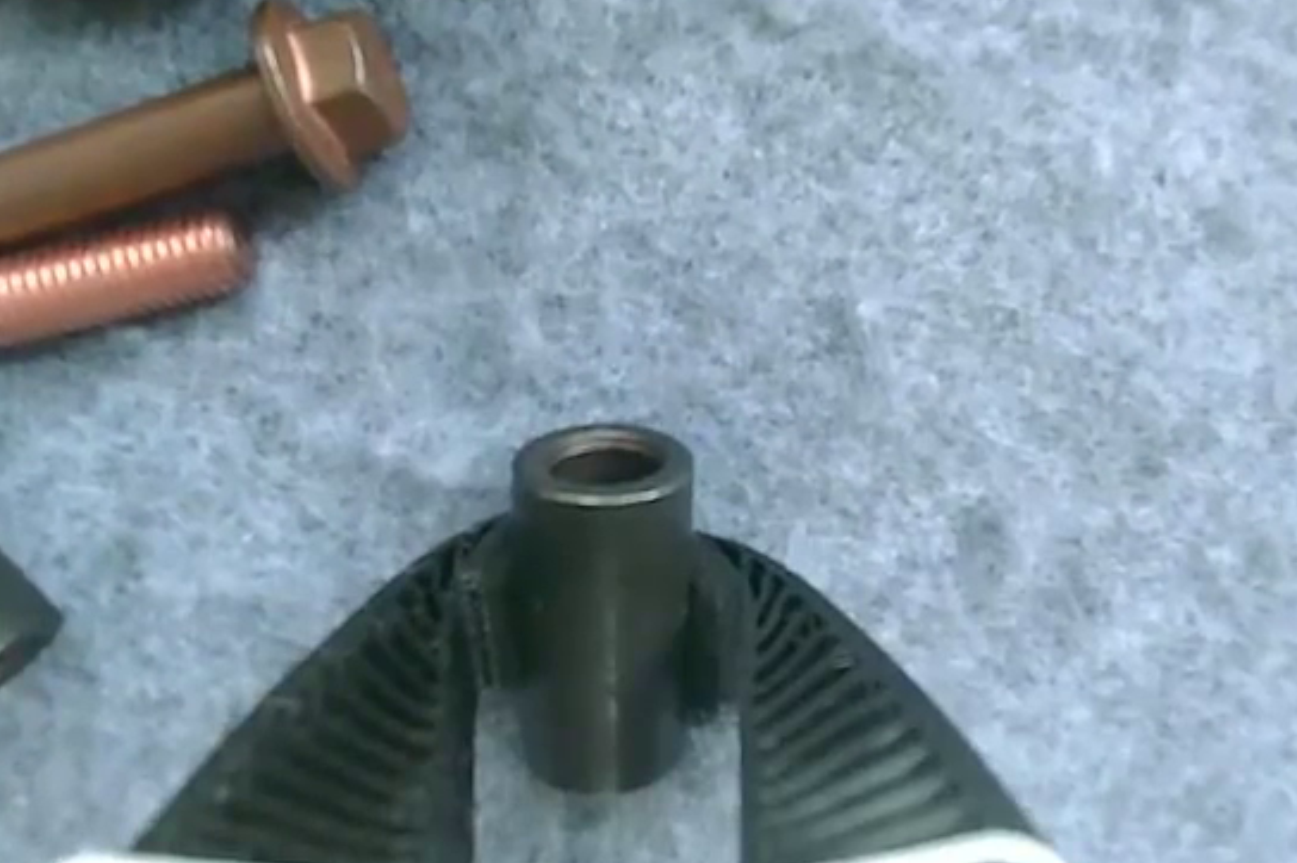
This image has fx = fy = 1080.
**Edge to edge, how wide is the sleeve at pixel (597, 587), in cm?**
2.2 centimetres

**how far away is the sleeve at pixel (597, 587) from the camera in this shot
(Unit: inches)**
4.1 inches

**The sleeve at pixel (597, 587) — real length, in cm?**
3.7 centimetres

